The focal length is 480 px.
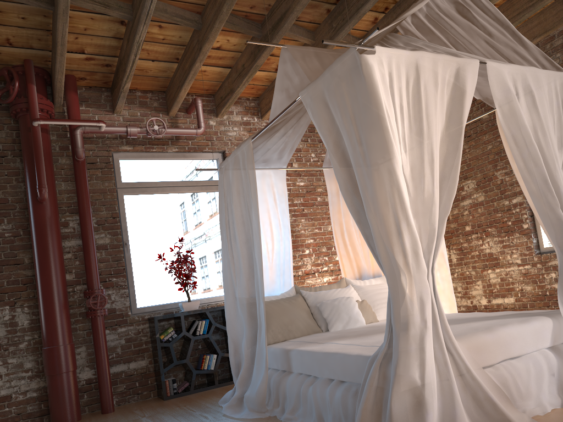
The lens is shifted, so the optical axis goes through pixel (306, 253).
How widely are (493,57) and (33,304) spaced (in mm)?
4549

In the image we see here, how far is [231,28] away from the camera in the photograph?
441 cm

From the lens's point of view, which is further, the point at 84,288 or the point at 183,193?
the point at 183,193

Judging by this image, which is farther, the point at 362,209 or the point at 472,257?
the point at 472,257

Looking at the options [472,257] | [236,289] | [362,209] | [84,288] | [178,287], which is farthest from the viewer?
[472,257]

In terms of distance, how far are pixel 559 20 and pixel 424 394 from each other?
15.3 ft

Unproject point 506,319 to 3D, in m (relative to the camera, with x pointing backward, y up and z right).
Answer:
(-3.27, -0.45, 1.36)

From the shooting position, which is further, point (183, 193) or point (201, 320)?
point (183, 193)

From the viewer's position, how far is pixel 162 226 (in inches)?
215

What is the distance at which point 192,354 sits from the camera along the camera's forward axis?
5.34 metres

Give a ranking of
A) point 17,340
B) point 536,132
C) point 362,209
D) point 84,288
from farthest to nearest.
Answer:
point 84,288 > point 17,340 > point 536,132 > point 362,209

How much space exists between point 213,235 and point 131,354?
161 cm

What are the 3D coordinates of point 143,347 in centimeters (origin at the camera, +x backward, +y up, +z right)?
(-511, -100, -171)

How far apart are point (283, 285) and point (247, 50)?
242cm

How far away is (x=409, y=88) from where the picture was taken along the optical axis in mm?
2602

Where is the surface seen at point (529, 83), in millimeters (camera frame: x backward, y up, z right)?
(-3064, 1069, 1411)

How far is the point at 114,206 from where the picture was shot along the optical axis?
5161mm

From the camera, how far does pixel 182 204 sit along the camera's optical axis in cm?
561

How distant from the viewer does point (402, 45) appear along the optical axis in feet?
10.5

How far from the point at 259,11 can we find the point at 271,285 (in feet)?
8.21

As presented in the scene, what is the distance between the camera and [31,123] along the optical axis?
4464 mm

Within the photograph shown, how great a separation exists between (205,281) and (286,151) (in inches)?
76.3

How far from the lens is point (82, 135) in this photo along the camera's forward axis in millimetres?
4745
